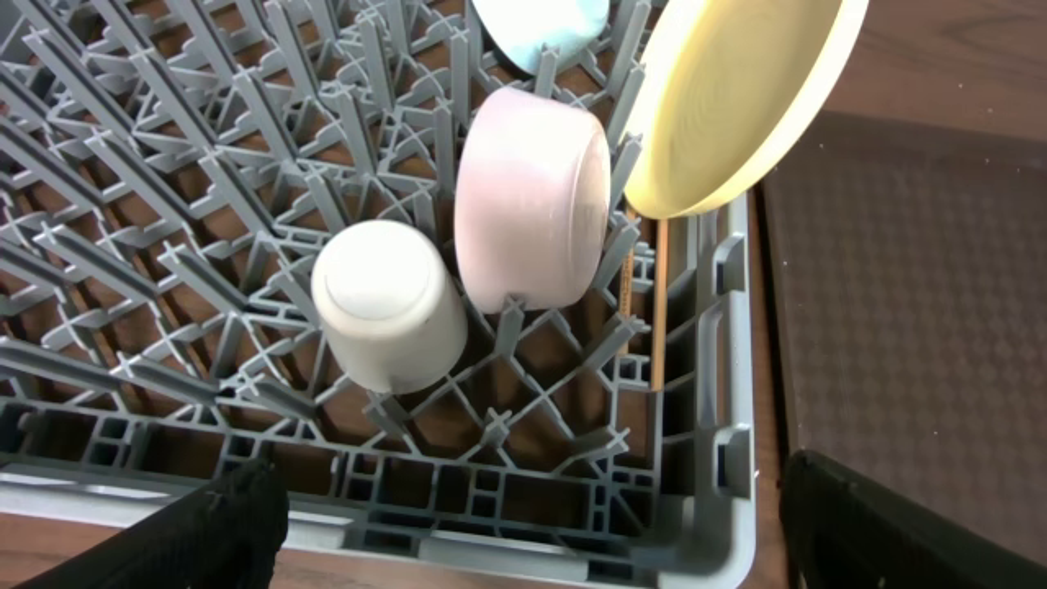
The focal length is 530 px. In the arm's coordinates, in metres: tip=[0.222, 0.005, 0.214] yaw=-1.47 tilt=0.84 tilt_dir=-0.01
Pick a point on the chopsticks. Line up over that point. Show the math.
Chopsticks: pixel (658, 311)
Where the gripper would land: (475, 497)
Error right in the picture ≈ 0.110 m
Error up in the picture ≈ 0.111 m
Picture right, in the arm's axes = (cos(yaw), sin(yaw)) = (cos(-1.47), sin(-1.47)) = (0.101, -0.995)
Picture up, in the arm's axes = (-sin(yaw), cos(yaw)) = (0.995, 0.101)
Move = error right · picture right + error up · picture up = 0.110 · (0.101, -0.995) + 0.111 · (0.995, 0.101) = (0.122, -0.098) m
Goal = tip + move = (0.222, 0.005) + (0.122, -0.098) = (0.344, -0.093) m
Length of the move = √(0.122² + (-0.098)²) = 0.156 m
Lined up already (within 0.02 m)? 0.156 ≥ 0.02, so no
